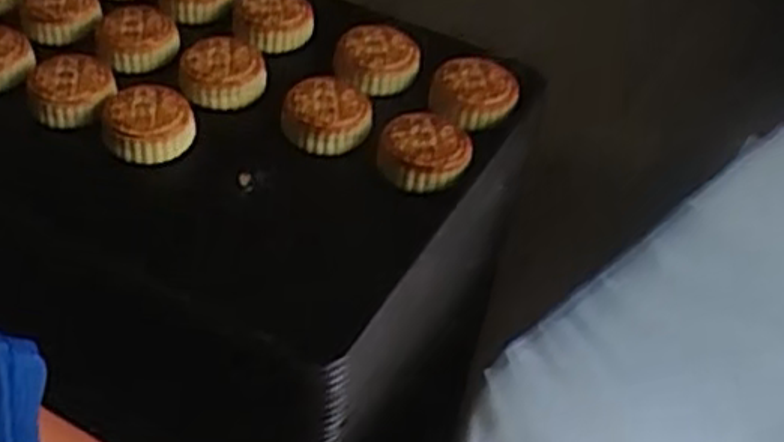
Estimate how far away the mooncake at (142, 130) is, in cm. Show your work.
Edge pixels: (100, 126), (197, 126)
Physical size: about 7.9 cm
Size in pixels = 197 - 100 = 97 px
Focal length: about 1000 px
Distance from the camera = focal length * physical size / size in pixels = 1000 * 7.9 / 97 = 81.4 cm
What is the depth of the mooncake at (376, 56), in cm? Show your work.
Edge pixels: (332, 60), (420, 60)
Physical size: about 7.9 cm
Size in pixels = 420 - 332 = 88 px
Distance from the camera = focal length * physical size / size in pixels = 1000 * 7.9 / 88 = 89.8 cm
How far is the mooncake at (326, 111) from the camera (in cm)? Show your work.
Edge pixels: (280, 116), (373, 116)
Physical size: about 7.7 cm
Size in pixels = 373 - 280 = 93 px
Distance from the camera = focal length * physical size / size in pixels = 1000 * 7.7 / 93 = 82.8 cm
